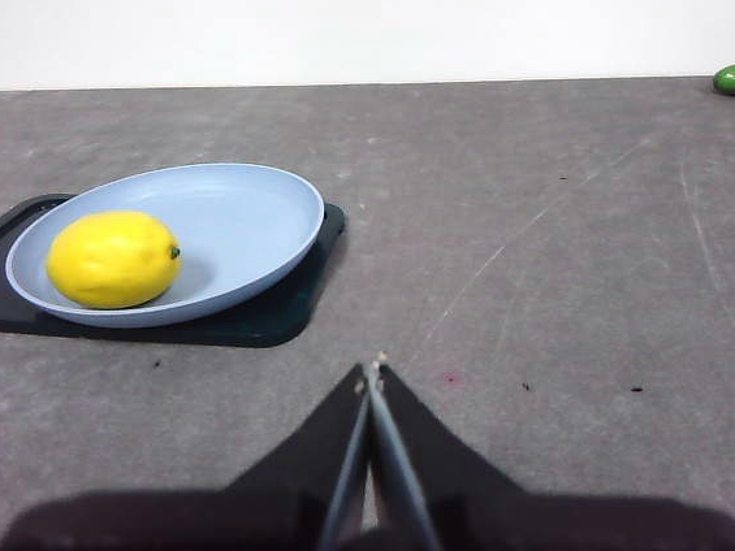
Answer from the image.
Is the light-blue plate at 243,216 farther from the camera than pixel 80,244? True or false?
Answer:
true
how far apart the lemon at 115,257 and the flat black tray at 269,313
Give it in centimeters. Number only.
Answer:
9.0
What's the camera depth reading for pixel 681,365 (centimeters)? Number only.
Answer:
30.1
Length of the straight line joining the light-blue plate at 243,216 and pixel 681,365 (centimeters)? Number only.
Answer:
29.7
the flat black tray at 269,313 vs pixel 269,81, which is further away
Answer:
pixel 269,81
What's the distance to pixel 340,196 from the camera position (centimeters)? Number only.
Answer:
48.4
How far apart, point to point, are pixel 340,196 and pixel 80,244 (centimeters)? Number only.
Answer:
21.6
